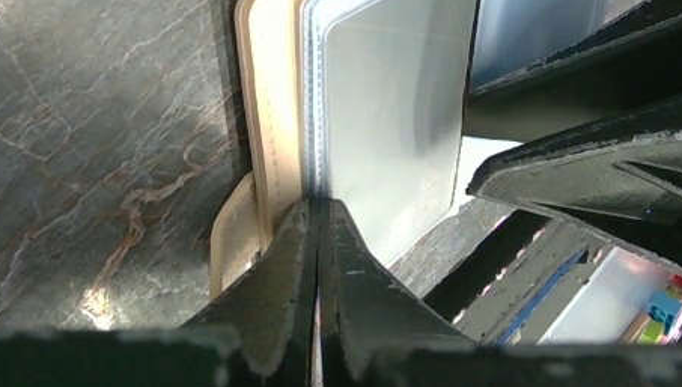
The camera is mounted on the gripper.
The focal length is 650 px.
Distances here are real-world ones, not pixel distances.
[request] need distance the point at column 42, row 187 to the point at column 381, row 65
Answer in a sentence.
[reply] It comes to 8cm.
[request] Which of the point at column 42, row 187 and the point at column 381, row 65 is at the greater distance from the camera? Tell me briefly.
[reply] the point at column 381, row 65
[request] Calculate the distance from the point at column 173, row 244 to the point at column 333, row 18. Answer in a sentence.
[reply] The distance is about 5cm.
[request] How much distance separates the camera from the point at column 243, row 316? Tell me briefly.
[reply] Estimated at 9cm.
